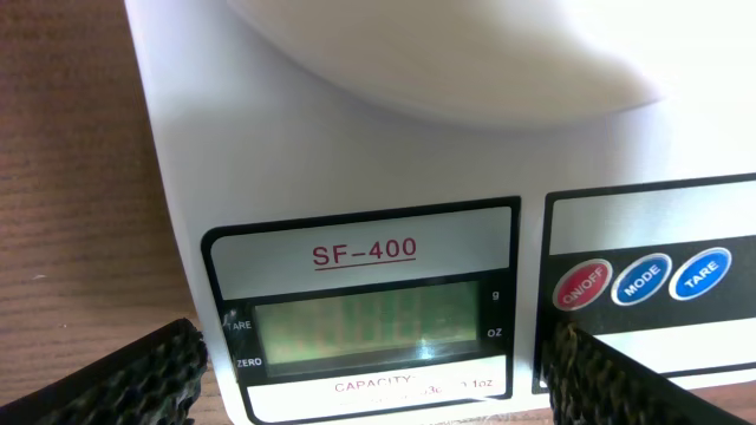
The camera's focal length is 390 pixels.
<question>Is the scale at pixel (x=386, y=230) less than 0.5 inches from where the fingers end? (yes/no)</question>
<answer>no</answer>
